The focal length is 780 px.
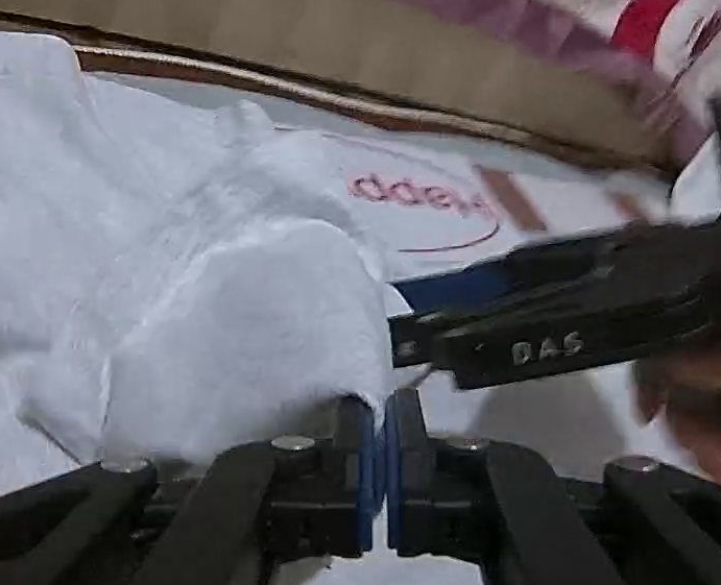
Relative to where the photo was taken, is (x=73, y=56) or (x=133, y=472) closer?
(x=133, y=472)

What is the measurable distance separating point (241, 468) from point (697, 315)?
0.558ft

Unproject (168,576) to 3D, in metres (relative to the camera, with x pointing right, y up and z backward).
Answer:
(-0.019, -0.029, -0.072)

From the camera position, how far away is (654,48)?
583mm

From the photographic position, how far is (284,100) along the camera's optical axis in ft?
1.53

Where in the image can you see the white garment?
(177, 268)

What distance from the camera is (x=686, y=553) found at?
73 mm

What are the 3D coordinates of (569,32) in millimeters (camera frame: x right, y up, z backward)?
(161, 199, -552)

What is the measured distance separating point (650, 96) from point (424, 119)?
26.3 centimetres

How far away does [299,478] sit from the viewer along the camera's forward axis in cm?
10.5

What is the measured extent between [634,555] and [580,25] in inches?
20.74

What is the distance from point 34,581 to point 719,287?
0.21 metres

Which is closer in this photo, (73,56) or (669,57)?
(73,56)

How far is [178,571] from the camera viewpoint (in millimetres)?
73

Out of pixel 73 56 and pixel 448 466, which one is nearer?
pixel 448 466

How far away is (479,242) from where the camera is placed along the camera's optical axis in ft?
1.50

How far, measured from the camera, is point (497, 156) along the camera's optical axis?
58.2 centimetres

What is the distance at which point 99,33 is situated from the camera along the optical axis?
402mm
